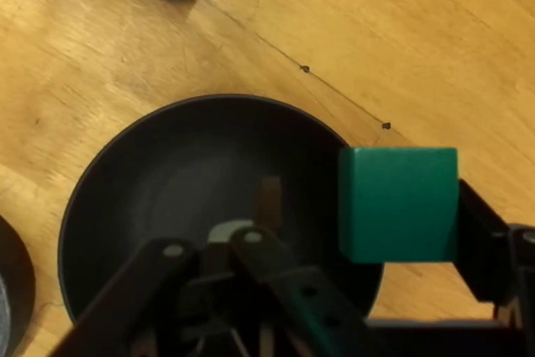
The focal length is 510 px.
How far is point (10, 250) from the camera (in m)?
0.29
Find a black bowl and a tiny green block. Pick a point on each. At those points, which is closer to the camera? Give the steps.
Black bowl: pixel (171, 181), depth ≈ 31.5 cm
Tiny green block: pixel (399, 187), depth ≈ 15.6 cm
Depths: 15.6 < 31.5
Answer: tiny green block
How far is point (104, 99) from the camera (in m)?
0.32
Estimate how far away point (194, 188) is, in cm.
32.0
